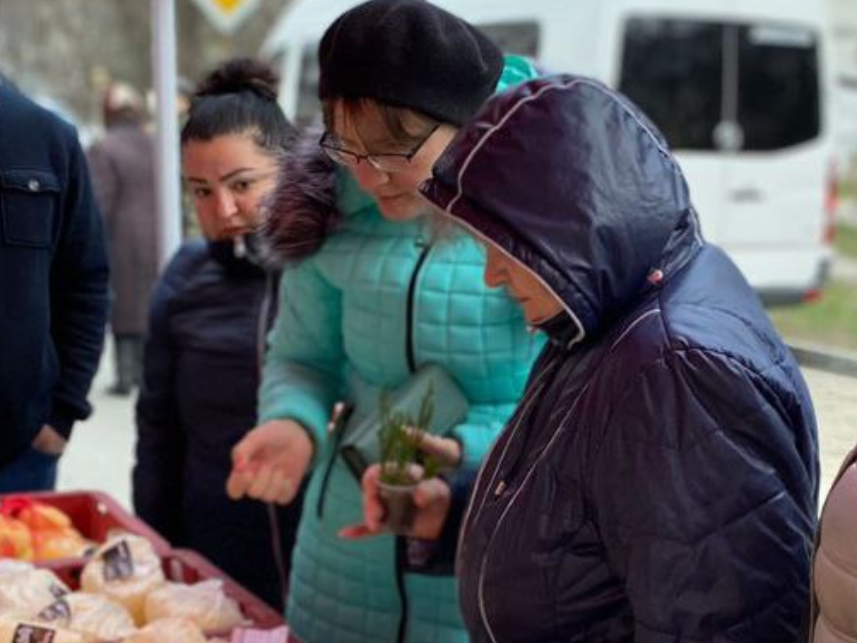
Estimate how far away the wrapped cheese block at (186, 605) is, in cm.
240.6
